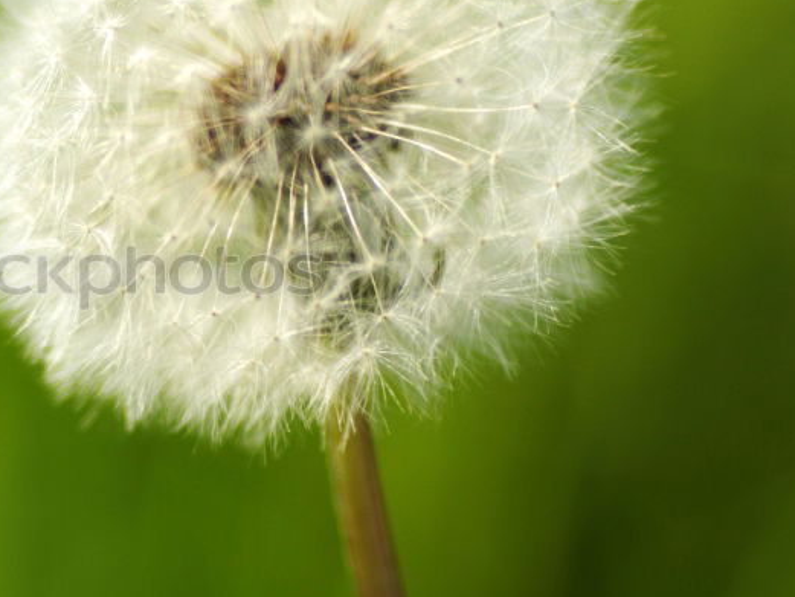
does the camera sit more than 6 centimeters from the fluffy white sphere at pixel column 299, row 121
Yes.

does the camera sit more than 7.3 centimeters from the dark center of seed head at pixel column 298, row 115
Yes.

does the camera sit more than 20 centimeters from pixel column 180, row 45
No.

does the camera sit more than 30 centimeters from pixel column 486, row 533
No.

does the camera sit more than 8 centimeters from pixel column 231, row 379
Yes.

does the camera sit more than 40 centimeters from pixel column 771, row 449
No.

